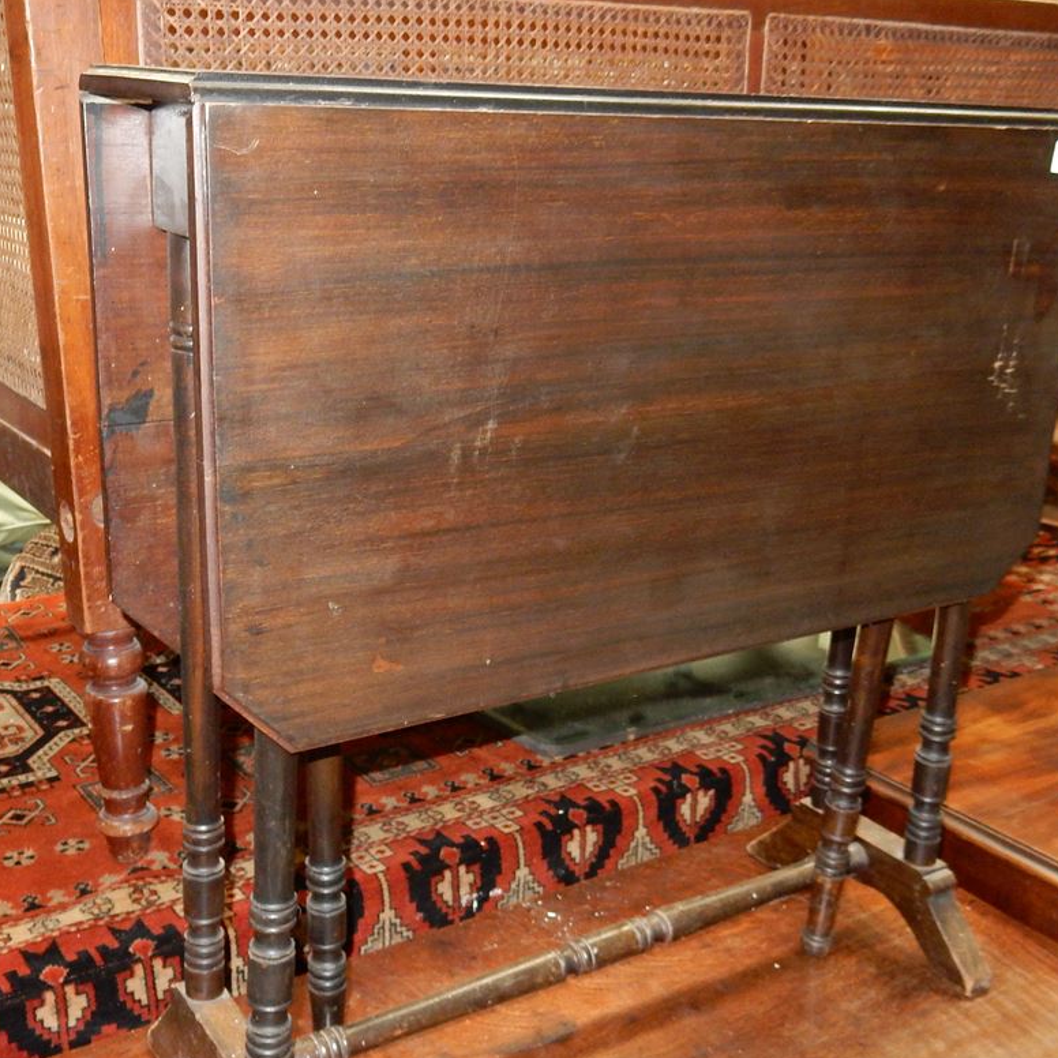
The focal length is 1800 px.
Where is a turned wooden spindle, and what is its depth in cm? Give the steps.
Location: (197, 672)
Opposite edges: (179, 236), (209, 997)
Span in pixels = sqrt((209 - 179)**2 + (997 - 236)**2) = 762 px
Actual span ~ 46.7 cm
Distance = focal length * actual span / span in pixels = 1800 * 46.7 / 762 = 110.3 cm
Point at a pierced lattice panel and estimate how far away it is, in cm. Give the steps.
Location: (436, 36)
Opposite edges: (142, 18), (749, 53)
Span in pixels = sqrt((749 - 142)**2 + (53 - 18)**2) = 608 px
Actual span ~ 44.2 cm
Distance = focal length * actual span / span in pixels = 1800 * 44.2 / 608 = 130.9 cm
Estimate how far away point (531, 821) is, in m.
1.46
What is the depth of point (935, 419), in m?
1.19
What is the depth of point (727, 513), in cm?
111.4
